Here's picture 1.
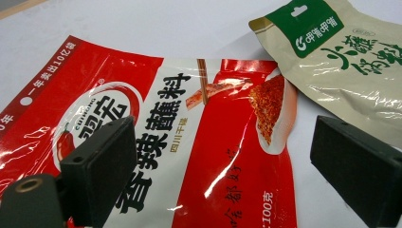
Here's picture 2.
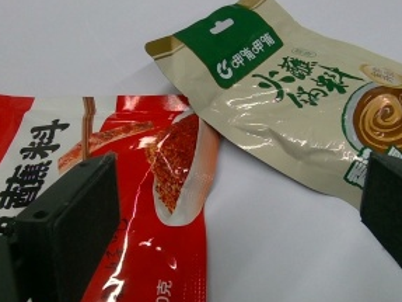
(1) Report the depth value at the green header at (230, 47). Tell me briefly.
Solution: Looks like 20.0 centimeters.
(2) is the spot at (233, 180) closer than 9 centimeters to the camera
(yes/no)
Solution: no
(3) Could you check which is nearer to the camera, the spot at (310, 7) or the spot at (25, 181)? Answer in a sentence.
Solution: The spot at (25, 181) is the nearer one.
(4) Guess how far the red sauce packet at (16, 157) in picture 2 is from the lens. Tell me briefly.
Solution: Roughly 16.7 centimeters.
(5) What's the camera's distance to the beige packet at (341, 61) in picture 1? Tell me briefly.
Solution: About 16.3 centimeters from the camera.
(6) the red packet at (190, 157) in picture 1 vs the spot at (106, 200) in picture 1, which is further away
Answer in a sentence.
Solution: That's the red packet at (190, 157) in picture 1.
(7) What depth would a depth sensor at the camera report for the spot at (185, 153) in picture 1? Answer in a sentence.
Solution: That's 13.2 centimeters.
